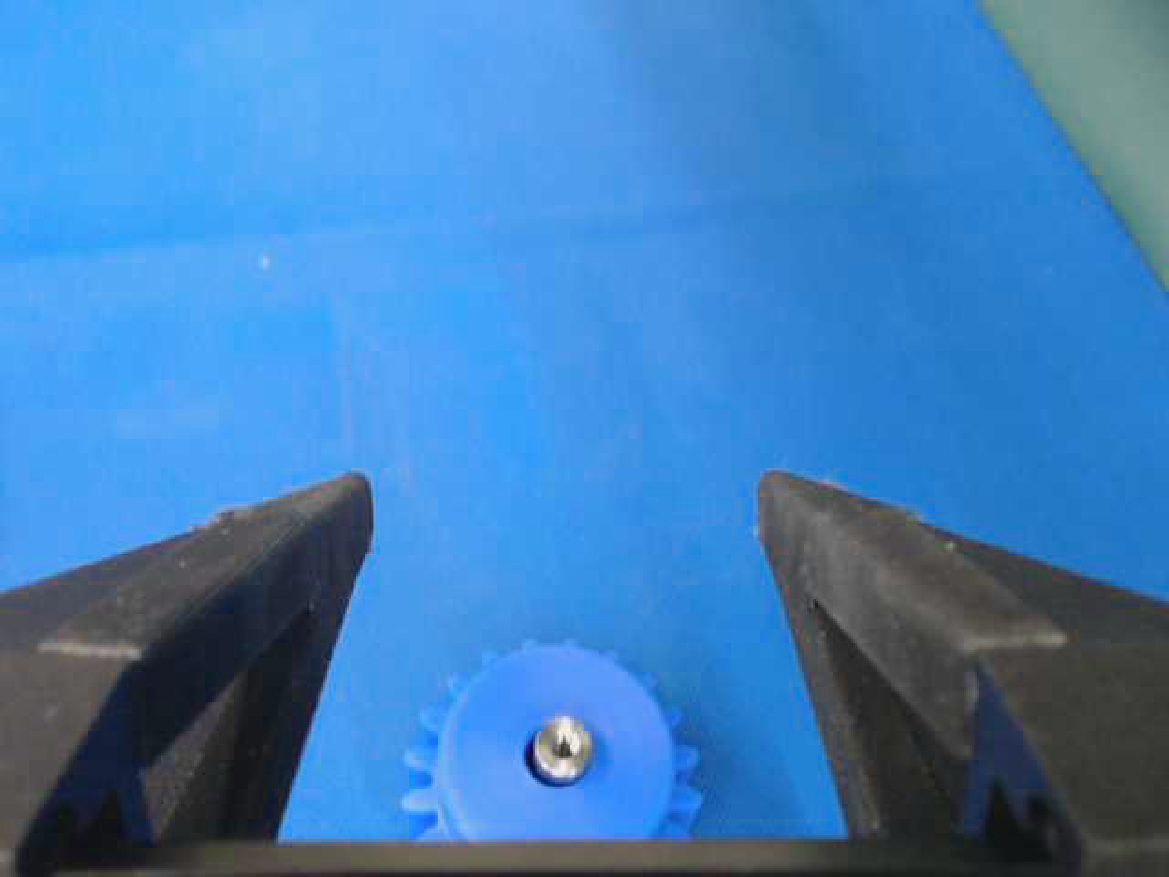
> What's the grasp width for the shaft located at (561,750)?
~0.012 m
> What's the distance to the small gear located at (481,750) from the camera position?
~0.239 m
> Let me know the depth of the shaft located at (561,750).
~0.239 m
